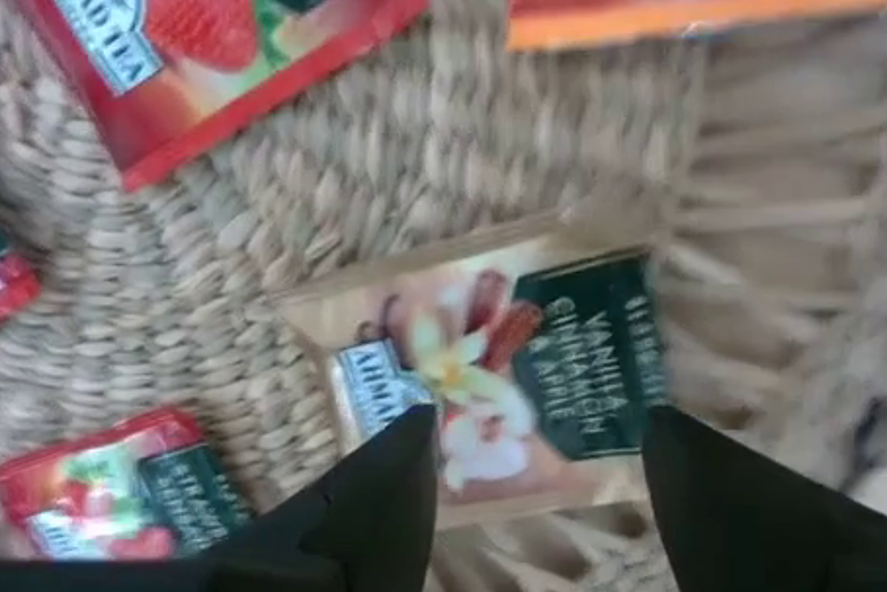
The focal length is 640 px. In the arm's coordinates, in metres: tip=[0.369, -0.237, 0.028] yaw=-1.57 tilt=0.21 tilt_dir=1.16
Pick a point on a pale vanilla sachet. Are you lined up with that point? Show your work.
Pale vanilla sachet: at (499, 383)
Spot straight below the gripper: (553, 375)
Error right in the image ≈ -0.012 m
Error up in the image ≈ -0.003 m
Image right, in the arm's axes = (cos(yaw), sin(yaw)) = (cos(-1.57), sin(-1.57)) = (0.001, -1.000)
Image up, in the arm's axes = (-sin(yaw), cos(yaw)) = (1.000, 0.001)
Move = error right × image right + error up × image up = -0.012 × (0.001, -1.000) + (-0.003) × (1.000, 0.001) = (-0.003, 0.012) m
Goal = tip + move = (0.369, -0.237) + (-0.003, 0.012) = (0.366, -0.225) m
Distance to move = √((-0.003)² + 0.012²) = 0.012 m
Lined up (within 0.02 m)? 0.012 < 0.02, so yes
